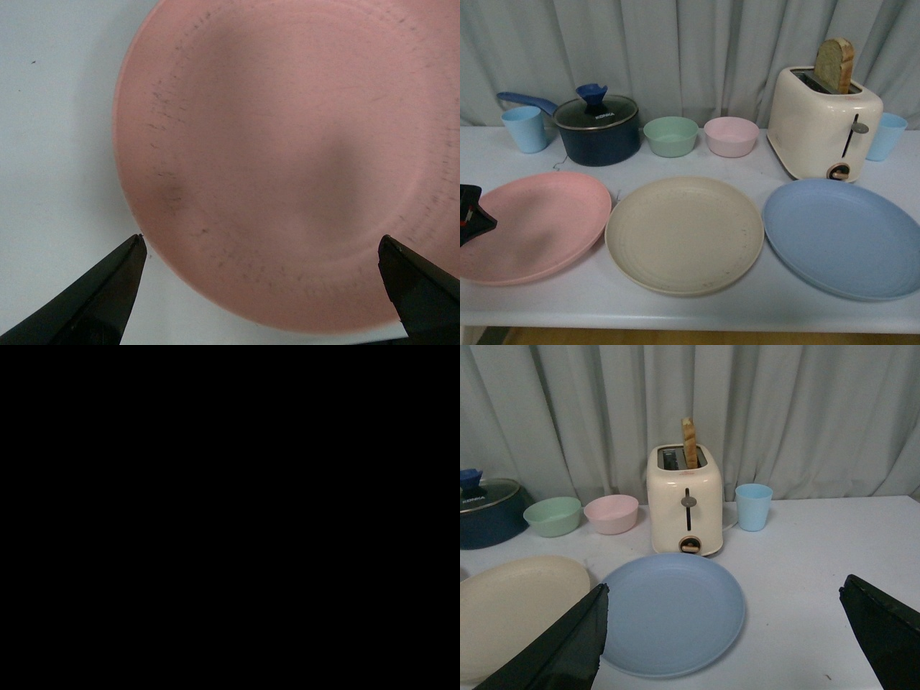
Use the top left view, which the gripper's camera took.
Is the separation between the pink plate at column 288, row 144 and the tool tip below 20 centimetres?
yes

